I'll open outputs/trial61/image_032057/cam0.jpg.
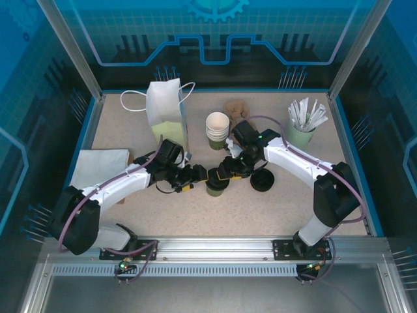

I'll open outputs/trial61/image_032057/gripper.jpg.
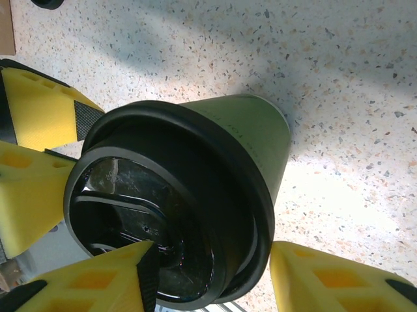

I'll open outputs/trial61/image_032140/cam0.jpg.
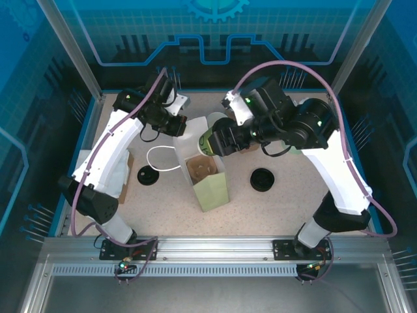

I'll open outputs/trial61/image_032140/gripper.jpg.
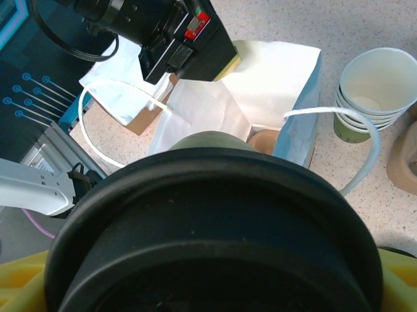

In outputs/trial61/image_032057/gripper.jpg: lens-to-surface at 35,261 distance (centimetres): 63
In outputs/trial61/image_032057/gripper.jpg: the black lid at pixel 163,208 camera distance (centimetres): 8
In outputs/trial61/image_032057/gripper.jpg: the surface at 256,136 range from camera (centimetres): 11
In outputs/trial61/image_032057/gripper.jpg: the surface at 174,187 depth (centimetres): 7
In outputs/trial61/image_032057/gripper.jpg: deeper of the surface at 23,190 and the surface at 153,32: surface at 153,32
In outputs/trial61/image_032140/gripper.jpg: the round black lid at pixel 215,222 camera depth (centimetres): 5
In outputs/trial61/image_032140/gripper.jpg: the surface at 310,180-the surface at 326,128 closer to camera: surface at 310,180
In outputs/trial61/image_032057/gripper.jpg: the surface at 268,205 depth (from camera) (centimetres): 8
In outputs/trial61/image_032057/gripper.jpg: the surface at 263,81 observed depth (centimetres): 18
